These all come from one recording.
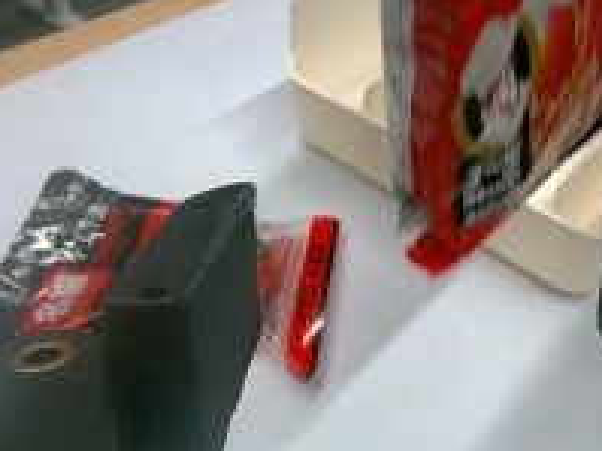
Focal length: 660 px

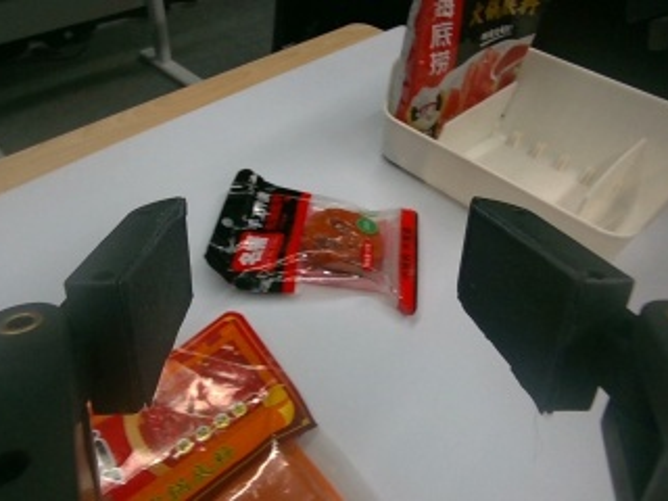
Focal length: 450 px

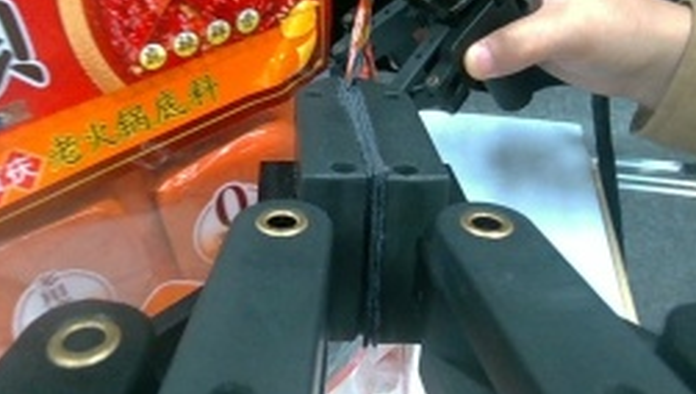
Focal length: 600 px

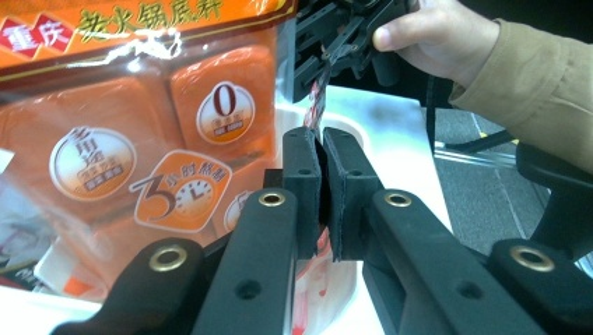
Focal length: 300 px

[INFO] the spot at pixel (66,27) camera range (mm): 111
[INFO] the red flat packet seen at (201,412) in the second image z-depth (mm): 244
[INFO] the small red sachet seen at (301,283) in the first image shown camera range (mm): 320
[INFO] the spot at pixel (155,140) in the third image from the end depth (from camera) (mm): 423
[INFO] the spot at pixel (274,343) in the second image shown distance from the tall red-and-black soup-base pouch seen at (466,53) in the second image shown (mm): 283
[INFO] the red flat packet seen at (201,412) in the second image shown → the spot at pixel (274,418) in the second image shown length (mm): 41
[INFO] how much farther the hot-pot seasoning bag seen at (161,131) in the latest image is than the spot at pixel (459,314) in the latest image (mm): 104
